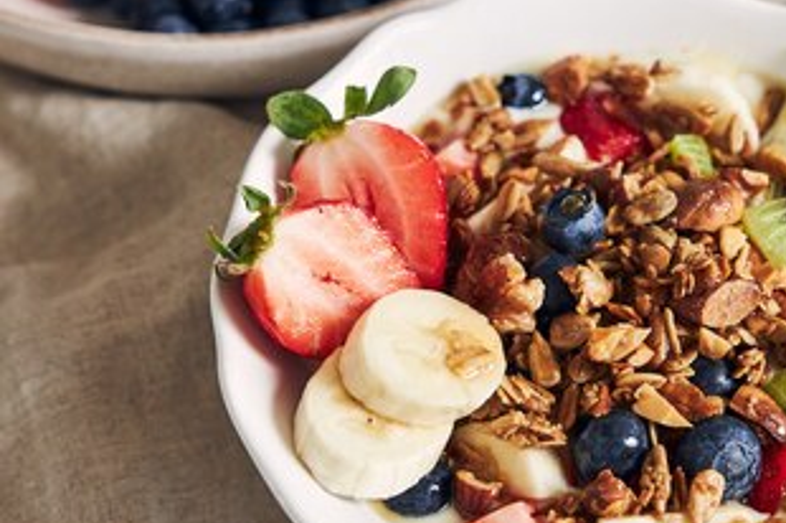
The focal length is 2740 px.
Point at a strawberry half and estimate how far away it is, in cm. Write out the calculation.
Location: (371, 168)
Opposite edges: (295, 92), (447, 262)
Size in pixels = √((447 - 295)² + (262 - 92)²) = 228 px
True size ≈ 4.3 cm
Distance from the camera = focal length × true size / size in pixels = 2740 × 4.3 / 228 = 51.7 cm
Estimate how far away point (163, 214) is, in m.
0.586
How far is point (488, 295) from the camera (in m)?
0.509
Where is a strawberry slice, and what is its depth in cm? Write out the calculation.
Location: (320, 272)
Opposite edges: (254, 313), (384, 234)
Size in pixels = √((384 - 254)² + (313 - 234)²) = 152 px
True size ≈ 2.8 cm
Distance from the camera = focal length × true size / size in pixels = 2740 × 2.8 / 152 = 50.5 cm
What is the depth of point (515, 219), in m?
0.524
